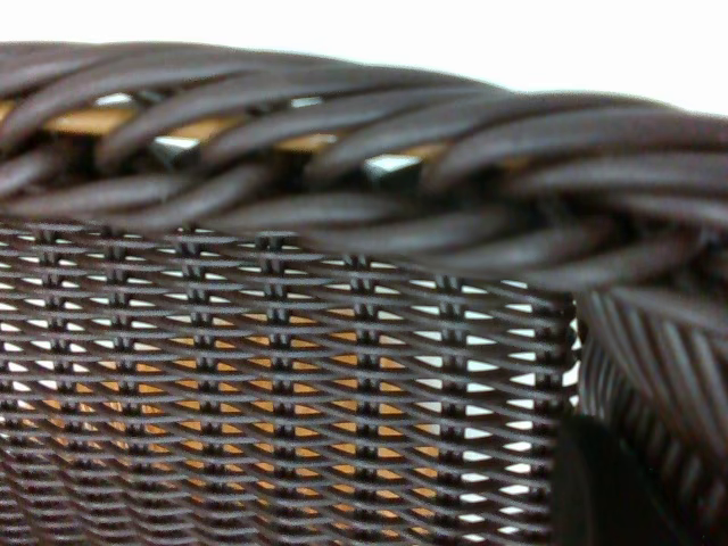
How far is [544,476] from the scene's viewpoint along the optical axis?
15.0 cm

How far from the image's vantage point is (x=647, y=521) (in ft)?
0.299

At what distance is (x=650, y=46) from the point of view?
0.956 ft

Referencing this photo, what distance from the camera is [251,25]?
1.342 feet

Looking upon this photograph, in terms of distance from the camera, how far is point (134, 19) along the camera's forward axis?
46.3cm

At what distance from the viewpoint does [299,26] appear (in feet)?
1.279

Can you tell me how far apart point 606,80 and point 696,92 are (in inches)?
1.46

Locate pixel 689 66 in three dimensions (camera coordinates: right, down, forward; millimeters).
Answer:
(136, -87, 285)

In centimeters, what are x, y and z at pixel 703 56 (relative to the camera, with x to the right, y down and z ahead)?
(13.9, -9.0, 28.2)

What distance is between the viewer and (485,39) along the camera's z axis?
331 millimetres

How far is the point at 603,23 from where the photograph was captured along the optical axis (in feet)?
0.980

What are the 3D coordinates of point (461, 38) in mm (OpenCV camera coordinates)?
(50, -117, 338)

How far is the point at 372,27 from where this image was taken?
14.32 inches

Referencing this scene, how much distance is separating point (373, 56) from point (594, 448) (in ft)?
0.979
